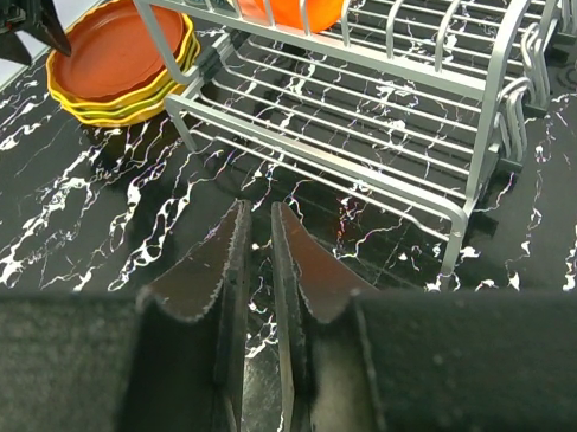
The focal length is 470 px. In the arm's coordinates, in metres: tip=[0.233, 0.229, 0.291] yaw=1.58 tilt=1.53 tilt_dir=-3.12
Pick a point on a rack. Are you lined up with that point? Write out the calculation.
Rack: at (393, 107)
Spot straight below the gripper: (344, 388)
Gap right in the image ≈ 0.083 m
Gap up in the image ≈ 0.271 m
Image right, in the arm's axes = (cos(yaw), sin(yaw)) = (cos(1.58), sin(1.58)) = (-0.009, 1.000)
Image up, in the arm's axes = (-sin(yaw), cos(yaw)) = (-1.000, -0.009)
Move = gap right × image right + gap up × image up = 0.083 × (-0.009, 1.000) + 0.271 × (-1.000, -0.009) = (-0.272, 0.081) m
Goal = tip + move = (0.233, 0.229) + (-0.272, 0.081) = (-0.039, 0.310) m
Distance to move = √((-0.272)² + 0.081²) = 0.284 m
Lined up (within 0.02 m)? 0.284 ≥ 0.02, so no
